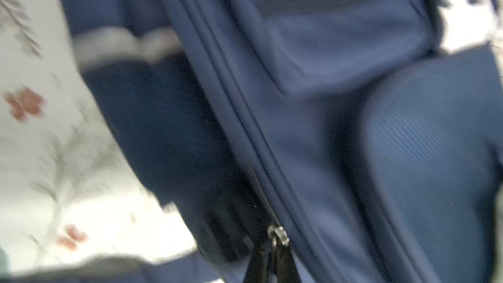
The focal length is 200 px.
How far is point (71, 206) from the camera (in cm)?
12.5
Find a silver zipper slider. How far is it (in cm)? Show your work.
Pixel: (276, 232)
Opposite edges: (268, 227), (289, 240)
Size in pixels = √((289 − 268)² + (240 − 227)²) = 25 px
Real size ≈ 1.1 cm
Distance from the camera = focal length × real size ÷ size in pixels = 200 × 1.1 ÷ 25 = 8.8 cm
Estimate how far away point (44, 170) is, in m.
0.121
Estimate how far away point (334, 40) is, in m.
0.101
